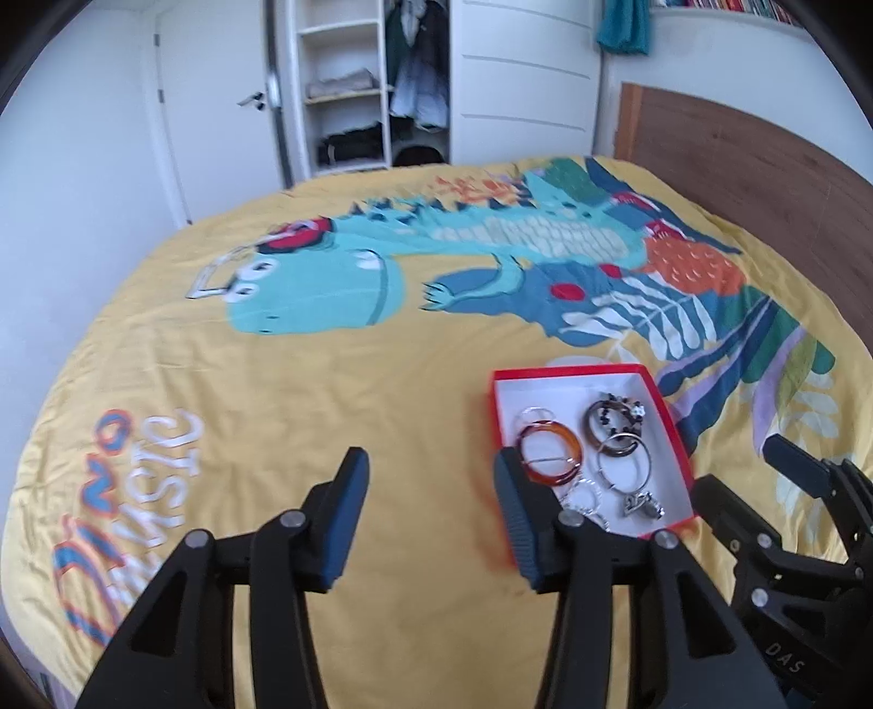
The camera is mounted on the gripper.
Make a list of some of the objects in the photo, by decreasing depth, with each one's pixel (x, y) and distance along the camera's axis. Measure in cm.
1. red and white box: [567, 392], 37.8 cm
2. amber brown bracelet: [575, 457], 32.0 cm

